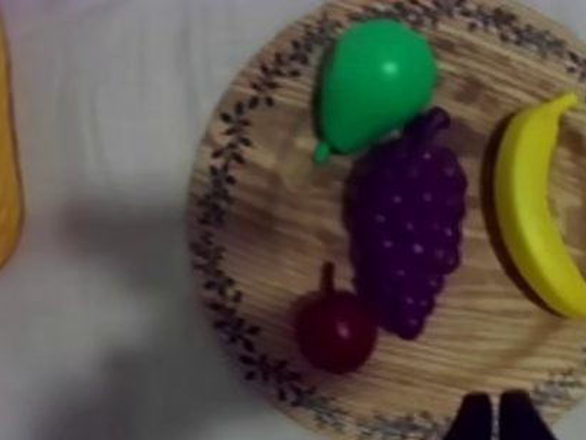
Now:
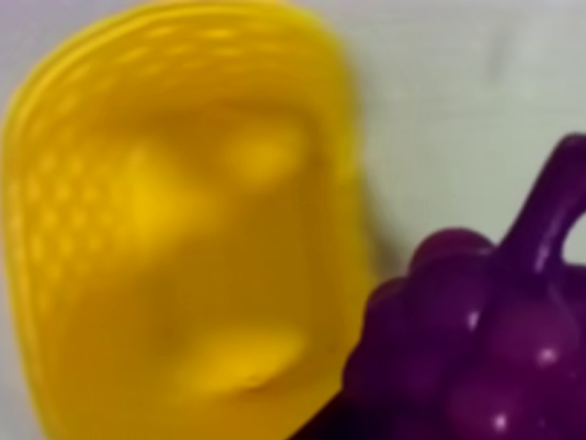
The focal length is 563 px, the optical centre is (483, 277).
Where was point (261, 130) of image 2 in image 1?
out of view
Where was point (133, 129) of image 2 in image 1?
out of view
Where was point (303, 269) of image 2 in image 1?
out of view
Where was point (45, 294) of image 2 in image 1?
out of view
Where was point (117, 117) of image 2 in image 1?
out of view
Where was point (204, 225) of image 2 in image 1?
out of view
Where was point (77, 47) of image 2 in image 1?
out of view
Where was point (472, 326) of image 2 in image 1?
moved
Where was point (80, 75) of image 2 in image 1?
out of view
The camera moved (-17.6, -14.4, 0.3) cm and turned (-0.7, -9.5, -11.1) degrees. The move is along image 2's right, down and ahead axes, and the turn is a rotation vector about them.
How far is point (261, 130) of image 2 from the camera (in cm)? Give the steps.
In image 1: out of view, so can't triangulate
Depth by eye: about 31.6 cm
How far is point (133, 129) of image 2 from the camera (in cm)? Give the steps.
In image 1: out of view, so can't triangulate
Depth by eye: about 29.4 cm
